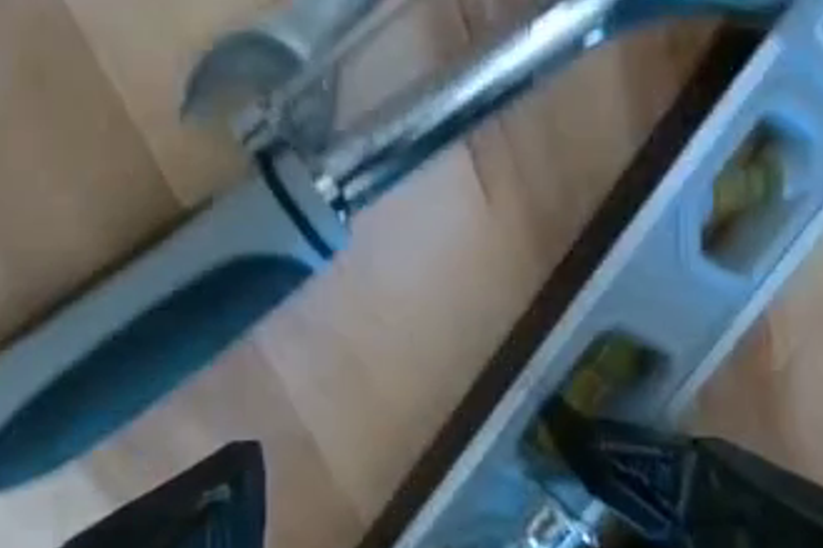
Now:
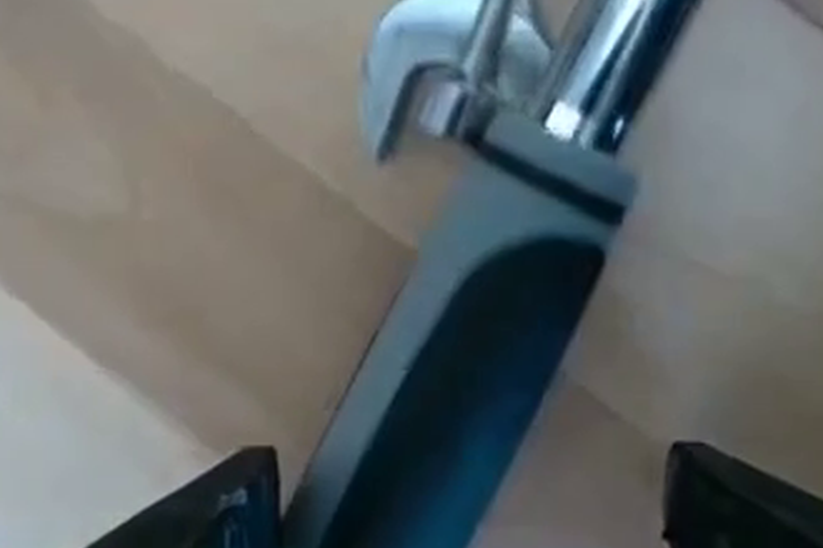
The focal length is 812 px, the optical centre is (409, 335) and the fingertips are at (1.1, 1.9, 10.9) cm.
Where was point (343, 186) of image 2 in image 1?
[141, 121]
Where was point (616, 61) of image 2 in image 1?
[373, 163]
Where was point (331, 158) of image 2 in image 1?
[142, 98]
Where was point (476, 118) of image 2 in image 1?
[268, 145]
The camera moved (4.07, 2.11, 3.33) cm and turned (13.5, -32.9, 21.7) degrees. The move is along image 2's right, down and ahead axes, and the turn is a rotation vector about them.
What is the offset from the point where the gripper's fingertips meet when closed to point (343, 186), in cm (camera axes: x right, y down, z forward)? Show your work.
In image 1: (141, 121)
Lens distortion: small
Without the rotation = (141, 121) rotated by (-13.5, 32.9, -21.7) degrees = (592, 342)
Shift in x = 592 - 343 = 249 px
Pixels from centre = 592 - 409 = 183 px
Depth = (focal length * move right - pixels from centre * move ahead) / shift = (812 * 4.07 - 183 * 3.33) / 249 = (3304.84 - 609.39) / 249 = 2695.45 / 249 = 10.8 cm
Right of the camera = (x - centre x) * depth / focal length = (343 - 409) * 10.8 / 812 = -0.9 cm
Down from the camera = (y - centre y) * depth / focal length = (186 - 335) * 10.8 / 812 = -2.0 cm
Offset = (right, down, depth) - fingertips = (-0.9, -2.0, 10.8) - (1.1, 1.9, 10.9) = (-2.0, -3.9, -0.1) cm
Between the fingers? no
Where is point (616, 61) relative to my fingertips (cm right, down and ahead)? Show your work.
In image 1: (373, 163)
Lens distortion: small
Without the rotation = (373, 163) rotated by (-13.5, 32.9, -21.7) degrees = (834, 279)
Shift in x = 834 - 616 = 218 px
Pixels from centre = 834 - 409 = 425 px
Depth = (focal length * move right - pixels from centre * move ahead) / shift = (812 * 4.07 - 425 * 3.33) / 218 = (3304.84 - 1415.25) / 218 = 1889.59 / 218 = 8.7 cm
Right of the camera = (x - centre x) * depth / focal length = (616 - 409) * 8.7 / 812 = 2.2 cm
Down from the camera = (y - centre y) * depth / focal length = (61 - 335) * 8.7 / 812 = -2.9 cm
Offset = (right, down, depth) - fingertips = (2.2, -2.9, 8.7) - (1.1, 1.9, 10.9) = (1.1, -4.8, -2.2) cm
Between the fingers? no
